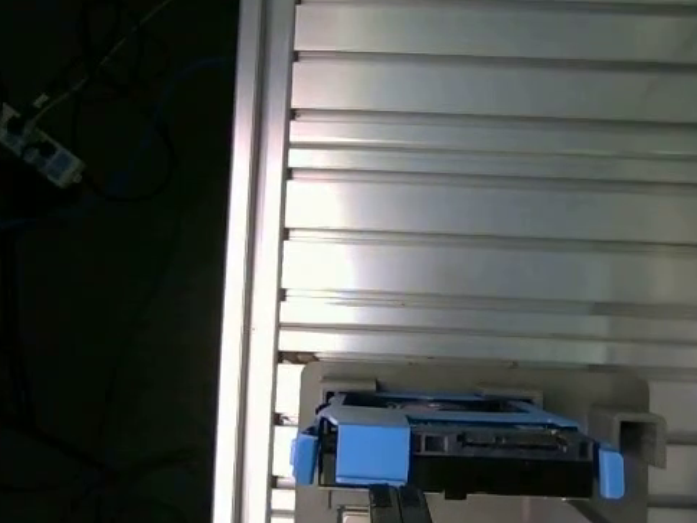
how far away is the spot at pixel (265, 242) from the spot at pixel (218, 476)
Give it in mm. A rough figure will do. Reply in plain English.
The distance from the spot at pixel (218, 476) to the spot at pixel (265, 242) is 153 millimetres.
Check: the spot at pixel (265, 242) nearer than 200 millimetres to camera? (yes/no)
no
How much distance separates the camera from the spot at pixel (661, 362), in mm? A rough figure will do. Reply in plain English.
From the lens, the spot at pixel (661, 362) is about 354 millimetres away.
Where along the depth axis is the spot at pixel (304, 365), counting from the camera, in mm? A rough figure will do. Reply in plain English.
Along the camera's viewing axis, the spot at pixel (304, 365) is 362 millimetres out.
Is the spot at pixel (687, 51) in front of the spot at pixel (146, 101), as seen from the camera? (yes/no)
yes
Check whether the spot at pixel (529, 427) lies at a greater depth than the spot at pixel (218, 476). (yes/no)
no
Give an estimate of the distance between the spot at pixel (304, 365) and the spot at pixel (529, 427). Give it in mm. A rough figure will do. Reply in plain English.
The spot at pixel (304, 365) and the spot at pixel (529, 427) sit about 171 millimetres from each other.
